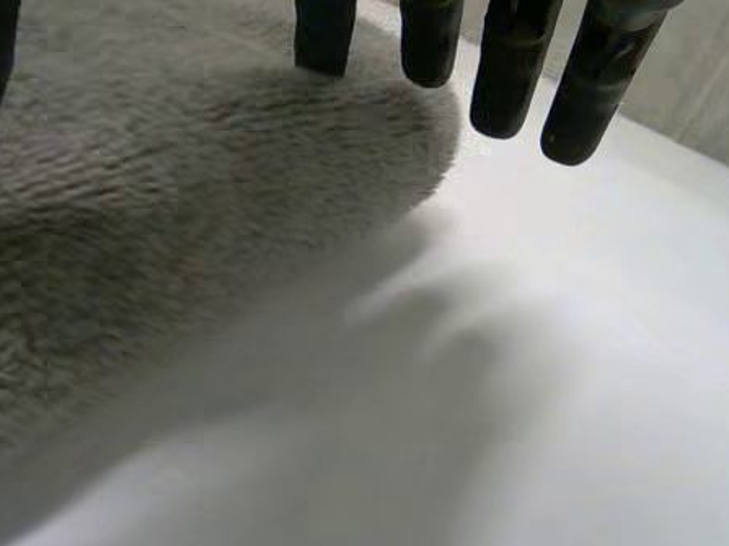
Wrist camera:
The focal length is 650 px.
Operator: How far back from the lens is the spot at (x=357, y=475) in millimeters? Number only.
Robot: 149
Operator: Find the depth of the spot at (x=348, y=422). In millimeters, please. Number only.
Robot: 161
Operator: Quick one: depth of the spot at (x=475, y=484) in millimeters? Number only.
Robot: 159
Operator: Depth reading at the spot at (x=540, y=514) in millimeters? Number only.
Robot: 158
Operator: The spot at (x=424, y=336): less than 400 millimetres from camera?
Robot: yes
